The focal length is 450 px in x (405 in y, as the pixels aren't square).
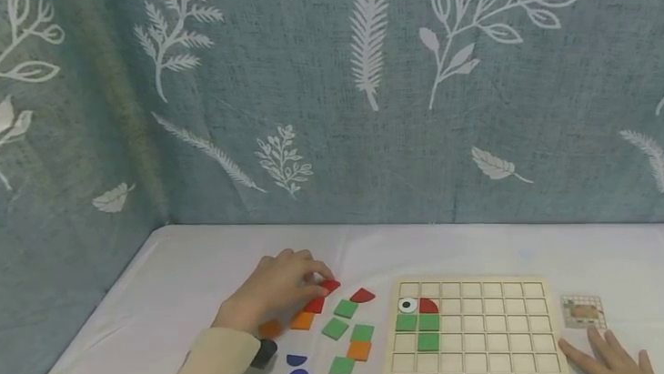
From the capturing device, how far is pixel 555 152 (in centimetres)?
57.1

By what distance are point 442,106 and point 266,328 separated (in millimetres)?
388

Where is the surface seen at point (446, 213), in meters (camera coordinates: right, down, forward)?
(0.180, 0.048, 0.701)

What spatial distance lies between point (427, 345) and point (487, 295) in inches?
4.53

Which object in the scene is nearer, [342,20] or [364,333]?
[342,20]

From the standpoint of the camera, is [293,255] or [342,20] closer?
[342,20]

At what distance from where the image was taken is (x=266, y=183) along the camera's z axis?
70.1 cm

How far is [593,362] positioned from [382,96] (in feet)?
1.414

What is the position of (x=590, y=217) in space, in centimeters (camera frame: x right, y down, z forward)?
(40.9, 5.6, 65.4)

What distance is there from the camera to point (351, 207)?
0.709 m

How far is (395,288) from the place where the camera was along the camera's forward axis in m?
0.628

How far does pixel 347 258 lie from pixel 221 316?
8.69 inches

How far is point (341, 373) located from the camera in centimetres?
54.9

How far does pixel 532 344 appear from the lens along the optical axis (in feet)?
1.724

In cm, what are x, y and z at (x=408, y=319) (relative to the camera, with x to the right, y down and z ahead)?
(9.8, 19.3, 58.4)

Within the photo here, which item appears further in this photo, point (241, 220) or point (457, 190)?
point (241, 220)

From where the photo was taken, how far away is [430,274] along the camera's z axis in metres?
0.637

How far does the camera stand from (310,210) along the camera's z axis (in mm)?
728

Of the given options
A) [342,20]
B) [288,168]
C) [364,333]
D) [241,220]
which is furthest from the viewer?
[241,220]

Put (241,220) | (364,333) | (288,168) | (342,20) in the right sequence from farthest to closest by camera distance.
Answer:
(241,220) → (288,168) → (364,333) → (342,20)

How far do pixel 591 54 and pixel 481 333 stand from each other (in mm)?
404

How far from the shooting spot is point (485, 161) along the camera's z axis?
0.611 m

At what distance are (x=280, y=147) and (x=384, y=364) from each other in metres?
0.337
